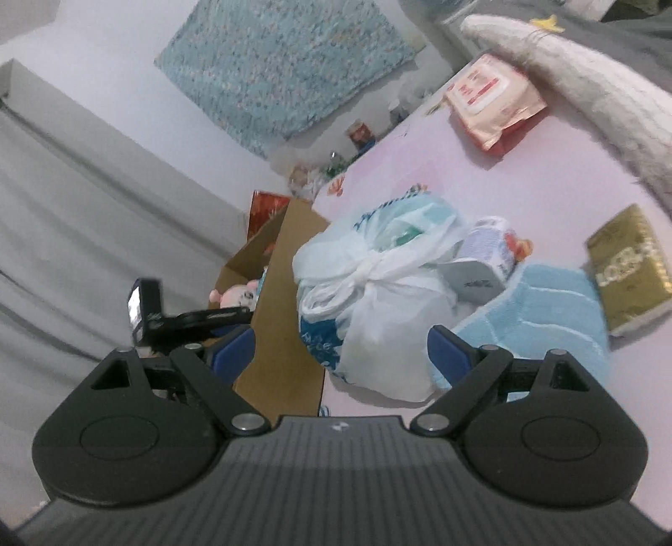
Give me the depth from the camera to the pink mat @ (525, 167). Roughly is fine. I'd say 30 centimetres.
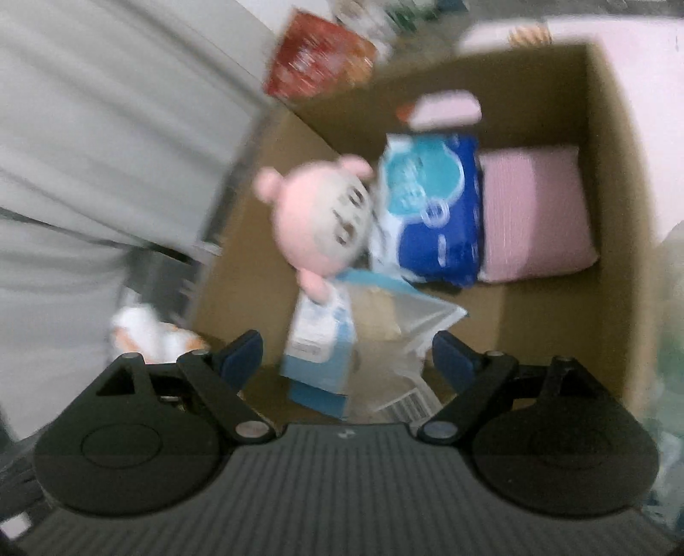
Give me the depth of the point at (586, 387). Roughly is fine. I'd say 7 centimetres.
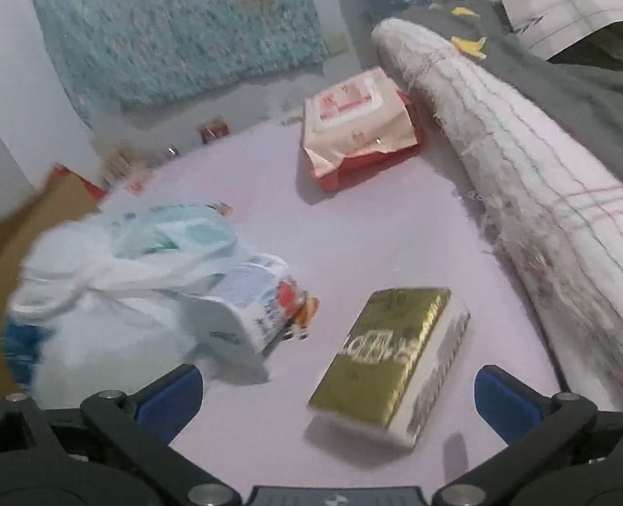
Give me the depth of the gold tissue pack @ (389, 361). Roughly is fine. I'd say 19 centimetres.
